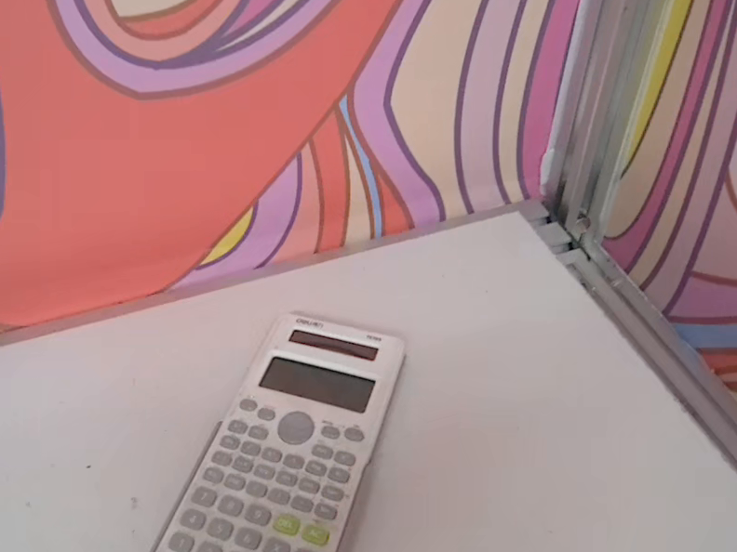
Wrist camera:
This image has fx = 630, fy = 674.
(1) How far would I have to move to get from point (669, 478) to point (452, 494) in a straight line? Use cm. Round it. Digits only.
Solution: 11
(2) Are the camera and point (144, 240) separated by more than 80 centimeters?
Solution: no
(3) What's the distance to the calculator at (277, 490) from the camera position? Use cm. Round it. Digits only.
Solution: 29
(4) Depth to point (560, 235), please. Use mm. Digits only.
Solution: 462
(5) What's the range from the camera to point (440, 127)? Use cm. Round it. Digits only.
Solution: 45
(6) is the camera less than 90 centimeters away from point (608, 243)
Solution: yes
